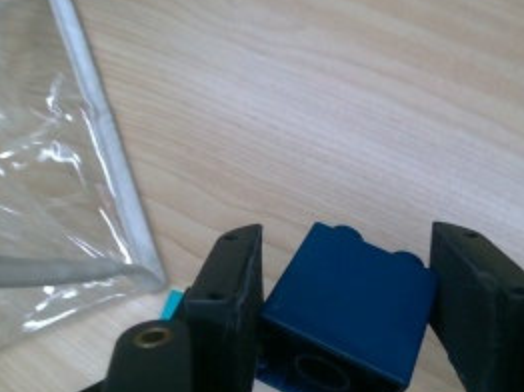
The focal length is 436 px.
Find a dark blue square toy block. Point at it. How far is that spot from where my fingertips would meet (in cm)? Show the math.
Where the fingertips would meet: pixel (343, 251), depth ≈ 11.2 cm
Dark blue square toy block: pixel (344, 316), depth ≈ 8.9 cm
Ahead = object depth − fingertip depth = 8.9 − 11.2 = -2.3 cm
Right of the fingertips ≈ -0.2 cm
Down from the fingertips ≈ 1.2 cm
Distance = √(ahead² + right² + down²) = √((-2.3)² + (-0.2)² + 1.2²) = 2.6 cm
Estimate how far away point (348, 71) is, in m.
0.21
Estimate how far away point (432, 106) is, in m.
0.20
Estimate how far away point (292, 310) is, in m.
0.09
